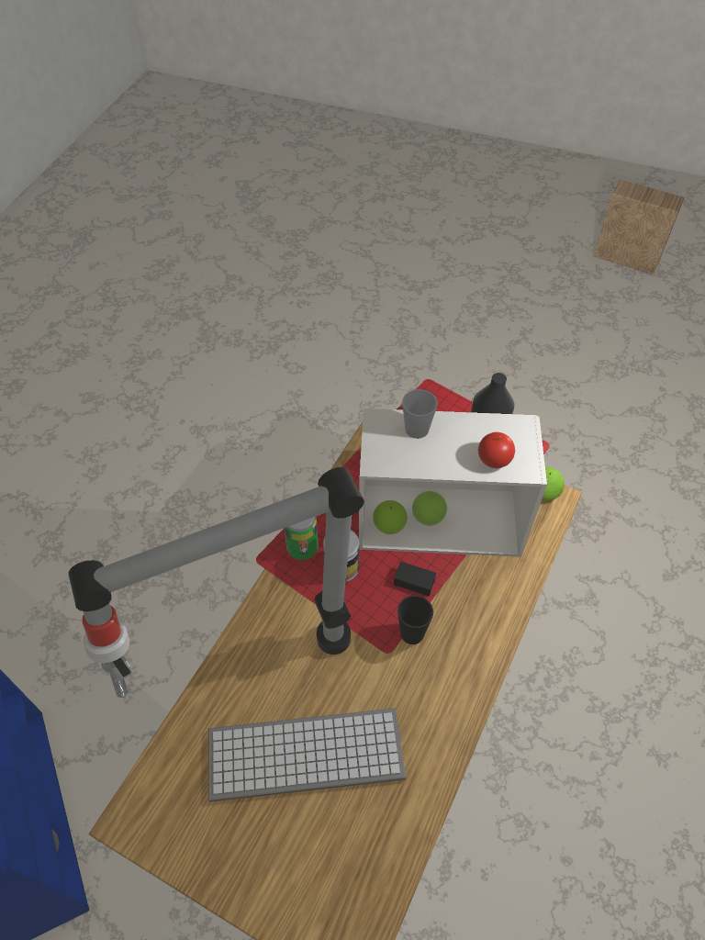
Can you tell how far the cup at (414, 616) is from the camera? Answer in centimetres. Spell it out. One hundred fifty-eight centimetres
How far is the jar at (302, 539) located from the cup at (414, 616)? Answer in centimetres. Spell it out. Twenty-eight centimetres
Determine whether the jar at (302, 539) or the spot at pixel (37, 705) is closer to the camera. The jar at (302, 539)
